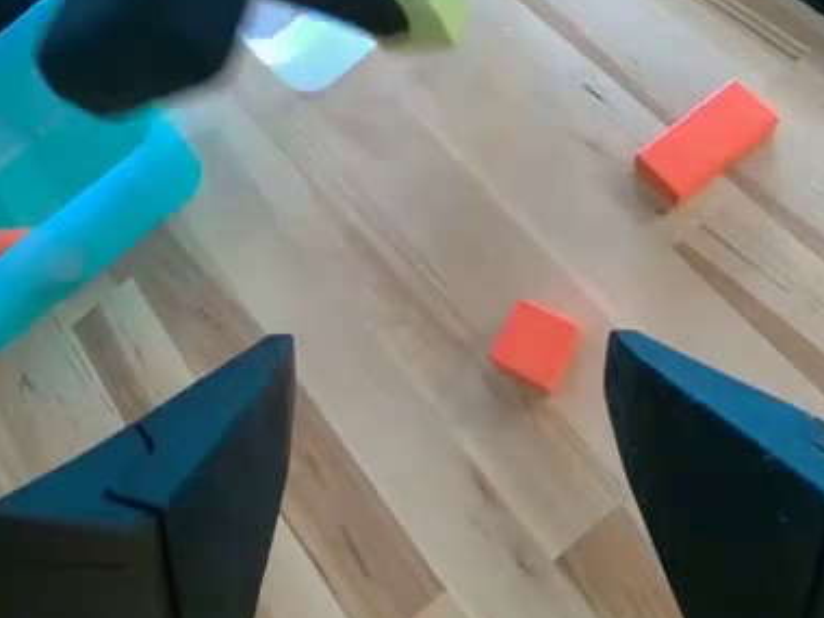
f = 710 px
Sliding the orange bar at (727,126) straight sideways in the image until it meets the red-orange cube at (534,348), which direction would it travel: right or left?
Left
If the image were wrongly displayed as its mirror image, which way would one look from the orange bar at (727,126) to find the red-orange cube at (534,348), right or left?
Right
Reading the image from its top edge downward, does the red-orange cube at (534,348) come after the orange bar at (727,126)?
Yes
